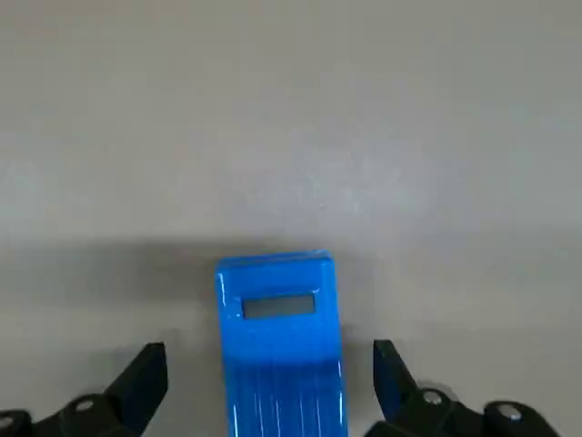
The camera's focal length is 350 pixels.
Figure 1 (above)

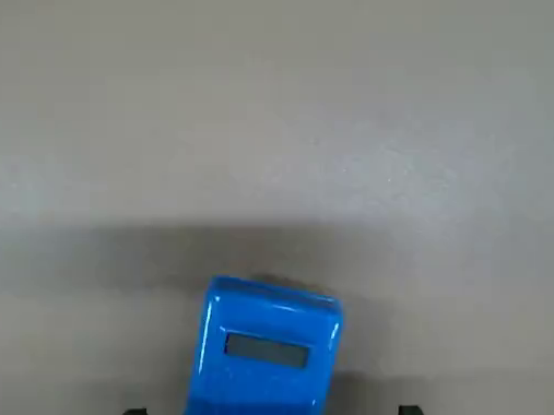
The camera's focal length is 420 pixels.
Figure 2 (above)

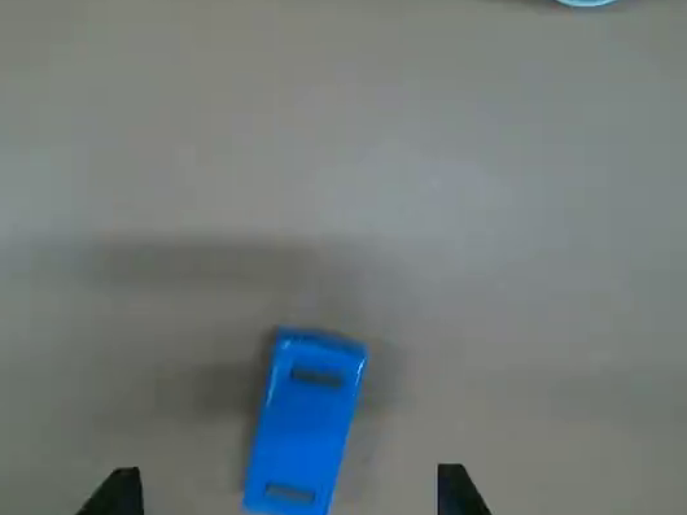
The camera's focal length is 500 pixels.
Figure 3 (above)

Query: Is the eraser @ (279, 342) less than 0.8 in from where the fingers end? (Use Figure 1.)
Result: yep
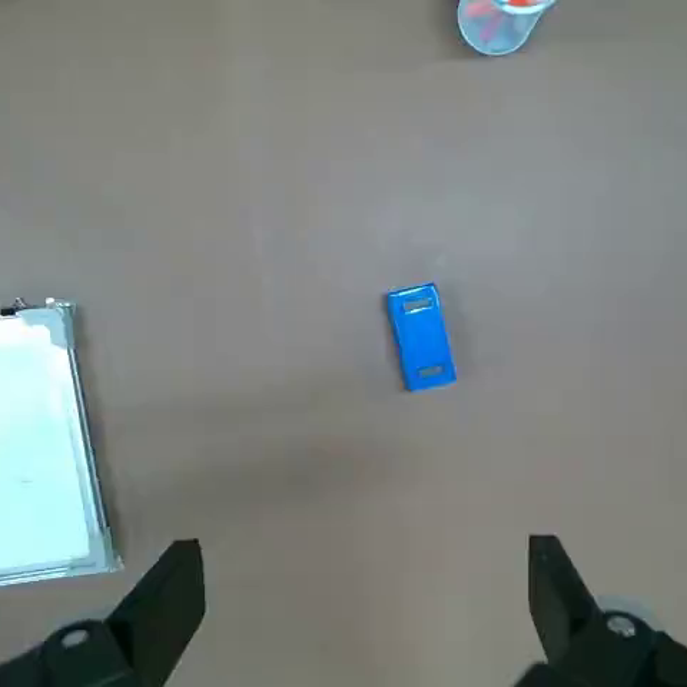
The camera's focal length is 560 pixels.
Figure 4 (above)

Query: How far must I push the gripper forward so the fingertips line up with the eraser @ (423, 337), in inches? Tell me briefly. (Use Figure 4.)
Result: Roughly 17.2 in ahead of the tips.
